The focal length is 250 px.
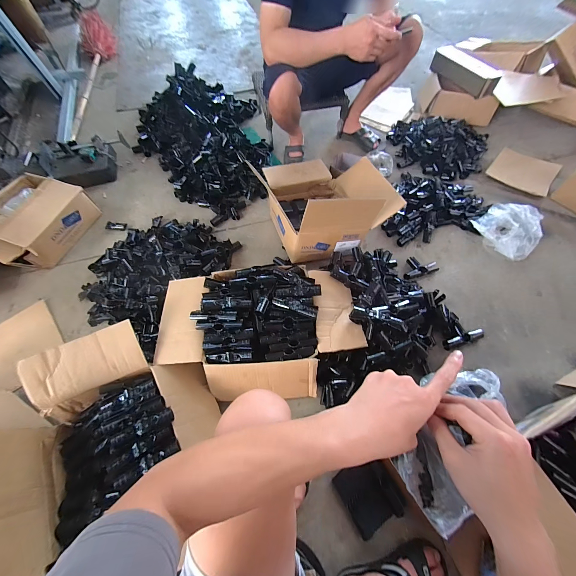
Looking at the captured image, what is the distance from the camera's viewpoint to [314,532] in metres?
0.61

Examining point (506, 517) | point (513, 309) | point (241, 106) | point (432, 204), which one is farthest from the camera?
point (241, 106)

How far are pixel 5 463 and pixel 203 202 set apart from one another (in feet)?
3.25

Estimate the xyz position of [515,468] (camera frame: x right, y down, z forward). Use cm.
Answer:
(22.5, 17.9, 24.9)

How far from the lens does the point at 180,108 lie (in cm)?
127.4

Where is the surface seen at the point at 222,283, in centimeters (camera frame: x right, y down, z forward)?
(-19.8, -1.2, 75.8)

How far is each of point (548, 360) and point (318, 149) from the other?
4.585ft

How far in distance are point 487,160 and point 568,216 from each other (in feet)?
1.47

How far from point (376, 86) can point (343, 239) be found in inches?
34.25

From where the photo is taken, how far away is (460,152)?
1.30 m

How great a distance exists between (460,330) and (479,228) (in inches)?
19.82

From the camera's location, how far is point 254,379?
68.5 centimetres

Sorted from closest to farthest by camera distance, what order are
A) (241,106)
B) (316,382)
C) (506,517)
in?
(506,517), (316,382), (241,106)

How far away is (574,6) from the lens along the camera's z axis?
4.655ft

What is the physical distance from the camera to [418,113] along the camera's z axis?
1590 millimetres

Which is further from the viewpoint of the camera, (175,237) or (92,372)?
(175,237)

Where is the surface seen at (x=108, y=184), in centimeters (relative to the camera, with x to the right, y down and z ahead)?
(-88.8, -51.4, 124.8)

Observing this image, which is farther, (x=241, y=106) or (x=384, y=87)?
(x=241, y=106)

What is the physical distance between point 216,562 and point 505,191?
1678 mm

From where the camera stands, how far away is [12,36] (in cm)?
134.7

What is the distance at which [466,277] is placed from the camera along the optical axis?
3.179 feet

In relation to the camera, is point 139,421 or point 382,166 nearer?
point 139,421

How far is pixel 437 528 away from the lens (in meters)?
0.54
